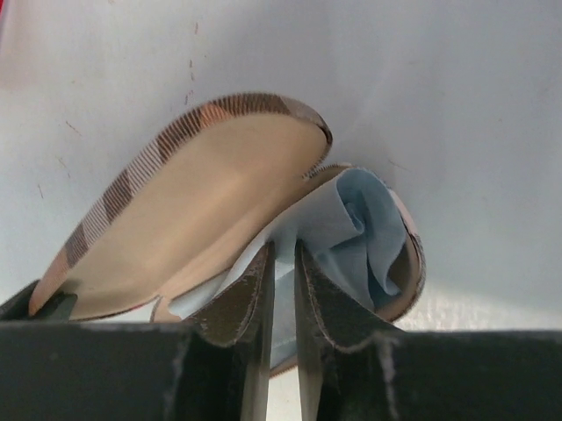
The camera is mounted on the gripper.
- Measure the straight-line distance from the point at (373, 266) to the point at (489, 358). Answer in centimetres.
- About 9.7 centimetres.
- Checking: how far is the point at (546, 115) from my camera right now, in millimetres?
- About 111 millimetres.
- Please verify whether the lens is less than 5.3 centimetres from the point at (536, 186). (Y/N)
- N.
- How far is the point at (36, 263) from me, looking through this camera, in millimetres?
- About 297 millimetres.
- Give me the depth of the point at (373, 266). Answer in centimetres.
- About 12.7 centimetres.
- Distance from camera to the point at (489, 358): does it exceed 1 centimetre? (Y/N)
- Y.
